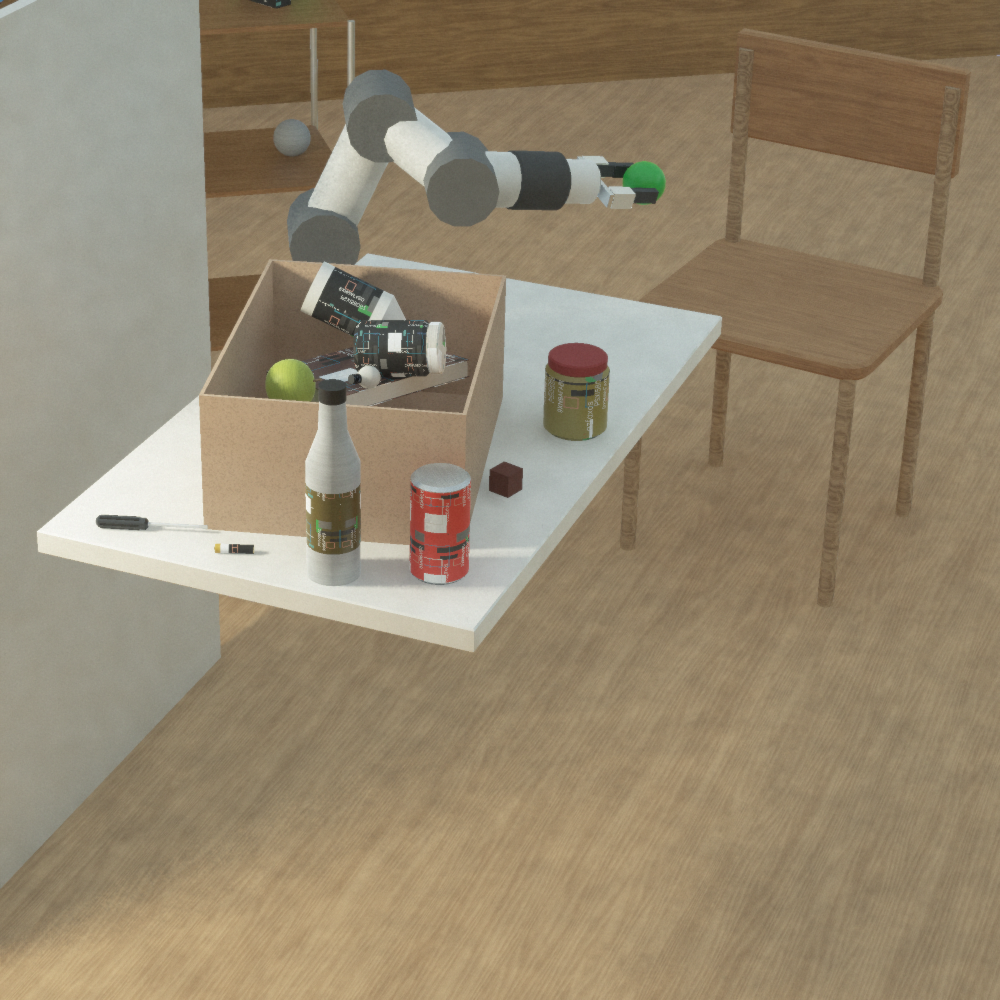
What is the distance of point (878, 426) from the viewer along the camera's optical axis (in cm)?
477.9

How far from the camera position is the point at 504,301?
3.011 meters

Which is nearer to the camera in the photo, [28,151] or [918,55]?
[28,151]

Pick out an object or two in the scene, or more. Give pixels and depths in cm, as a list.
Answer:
- bulb (366, 377): 281.1 cm
- battery (234, 548): 271.0 cm

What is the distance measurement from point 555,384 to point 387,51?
143.02 inches

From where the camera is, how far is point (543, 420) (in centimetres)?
300.7

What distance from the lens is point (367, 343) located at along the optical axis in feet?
9.277

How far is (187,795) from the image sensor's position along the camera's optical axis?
361.3 centimetres

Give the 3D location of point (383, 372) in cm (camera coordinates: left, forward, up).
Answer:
(13.7, 284.3, 15.0)

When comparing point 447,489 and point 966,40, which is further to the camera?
point 966,40

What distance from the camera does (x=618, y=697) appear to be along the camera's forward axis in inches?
152.85

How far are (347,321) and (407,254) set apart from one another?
2574mm

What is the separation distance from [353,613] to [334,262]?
2.090 feet

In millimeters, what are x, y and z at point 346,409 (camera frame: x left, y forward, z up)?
(170, 2671, 100)

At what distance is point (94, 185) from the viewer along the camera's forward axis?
3.262m

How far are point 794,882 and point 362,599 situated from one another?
1.100 meters

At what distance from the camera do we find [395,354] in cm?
282.4

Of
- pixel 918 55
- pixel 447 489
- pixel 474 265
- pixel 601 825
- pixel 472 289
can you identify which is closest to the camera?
pixel 447 489
